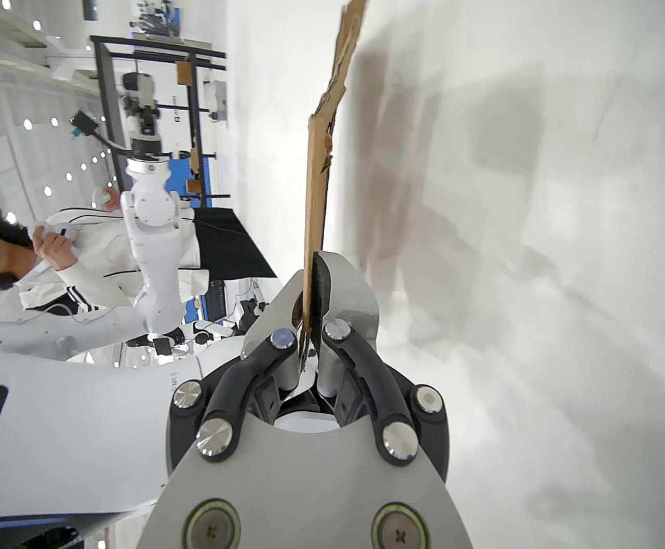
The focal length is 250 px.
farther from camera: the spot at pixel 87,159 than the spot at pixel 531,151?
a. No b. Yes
b. Yes
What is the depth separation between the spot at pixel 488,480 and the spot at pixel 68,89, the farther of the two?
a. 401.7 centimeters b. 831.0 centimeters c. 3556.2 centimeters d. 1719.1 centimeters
a. 401.7 centimeters
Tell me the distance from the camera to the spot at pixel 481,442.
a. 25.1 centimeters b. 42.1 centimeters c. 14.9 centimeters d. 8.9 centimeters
c. 14.9 centimeters
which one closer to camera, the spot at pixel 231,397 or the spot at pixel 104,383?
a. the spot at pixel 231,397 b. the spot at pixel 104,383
a. the spot at pixel 231,397
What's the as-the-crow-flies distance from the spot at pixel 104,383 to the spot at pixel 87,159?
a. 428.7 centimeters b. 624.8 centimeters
b. 624.8 centimeters
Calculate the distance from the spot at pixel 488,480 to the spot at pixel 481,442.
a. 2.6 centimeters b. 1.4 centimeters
a. 2.6 centimeters
